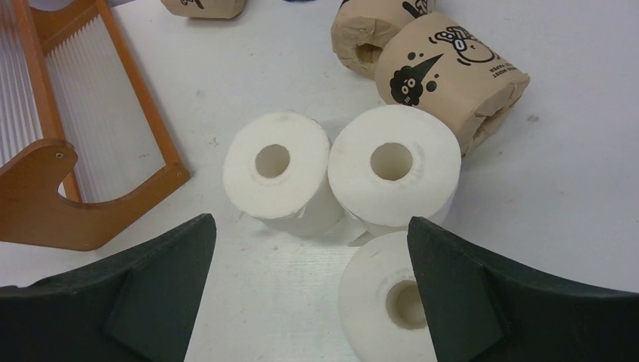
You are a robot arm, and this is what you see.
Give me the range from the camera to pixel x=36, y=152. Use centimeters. ~31.4 centimeters
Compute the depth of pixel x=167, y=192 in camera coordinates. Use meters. ~0.459 meters
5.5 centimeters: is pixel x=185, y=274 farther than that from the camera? Yes
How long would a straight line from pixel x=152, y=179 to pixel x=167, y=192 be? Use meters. ~0.032 meters
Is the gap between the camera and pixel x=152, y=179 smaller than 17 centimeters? No
